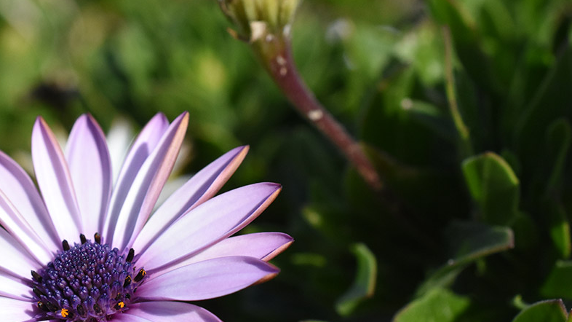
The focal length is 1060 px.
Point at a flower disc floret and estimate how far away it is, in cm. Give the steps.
Location: (86, 283)
Edges: (37, 296), (143, 269)
Span in the image = √((143 - 37)² + (296 - 269)²) = 109 px
Physical span ≈ 1.5 cm
Distance = focal length · physical span / span in the image = 1060 · 1.5 / 109 = 14.6 cm
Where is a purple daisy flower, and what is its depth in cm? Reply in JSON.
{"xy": [77, 268], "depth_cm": 14.9}
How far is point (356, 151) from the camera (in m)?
0.16
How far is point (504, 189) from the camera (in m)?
0.16
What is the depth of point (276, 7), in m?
0.15
